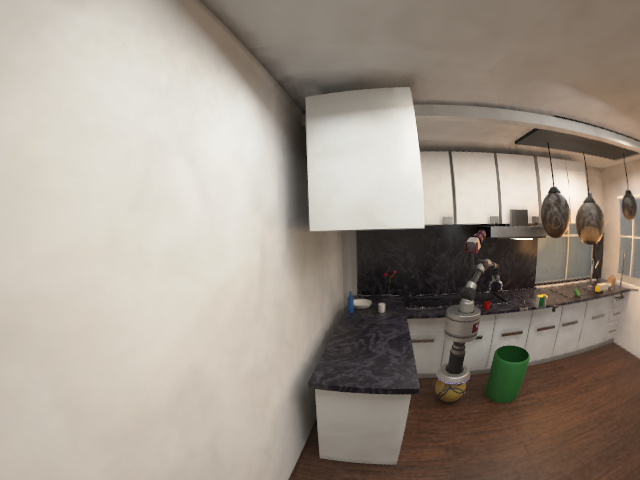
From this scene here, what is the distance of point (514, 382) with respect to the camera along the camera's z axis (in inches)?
65.74

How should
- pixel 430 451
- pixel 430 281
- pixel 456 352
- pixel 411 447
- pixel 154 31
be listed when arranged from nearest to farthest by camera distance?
pixel 154 31 < pixel 430 451 < pixel 411 447 < pixel 456 352 < pixel 430 281

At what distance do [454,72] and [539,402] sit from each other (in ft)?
10.306

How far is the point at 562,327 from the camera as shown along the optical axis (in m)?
2.024

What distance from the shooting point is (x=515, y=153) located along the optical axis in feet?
8.379

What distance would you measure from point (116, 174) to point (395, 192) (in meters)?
1.249

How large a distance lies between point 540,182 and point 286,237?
3194 millimetres

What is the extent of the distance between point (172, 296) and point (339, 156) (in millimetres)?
1115

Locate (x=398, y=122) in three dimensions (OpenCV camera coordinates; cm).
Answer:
(44.7, -66.9, 126.5)

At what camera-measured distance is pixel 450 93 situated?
1.414m

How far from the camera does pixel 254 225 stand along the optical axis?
3.786 feet

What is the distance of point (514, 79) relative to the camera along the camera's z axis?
3.384 ft

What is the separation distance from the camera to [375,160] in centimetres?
131.7

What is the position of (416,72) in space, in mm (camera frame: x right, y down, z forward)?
(596, -1034, 1218)

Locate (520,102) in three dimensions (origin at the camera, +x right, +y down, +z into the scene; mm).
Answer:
(1568, -1075, 1289)

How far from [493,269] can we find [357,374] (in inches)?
73.12

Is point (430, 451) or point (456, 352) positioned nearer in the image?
point (430, 451)

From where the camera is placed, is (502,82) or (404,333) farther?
(404,333)

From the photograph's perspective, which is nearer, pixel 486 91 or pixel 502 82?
pixel 502 82

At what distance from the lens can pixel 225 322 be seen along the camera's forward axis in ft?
2.930

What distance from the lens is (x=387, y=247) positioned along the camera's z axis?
127.22 inches

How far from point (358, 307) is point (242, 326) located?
1.944 meters

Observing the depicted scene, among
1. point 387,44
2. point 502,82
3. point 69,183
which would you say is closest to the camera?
point 69,183
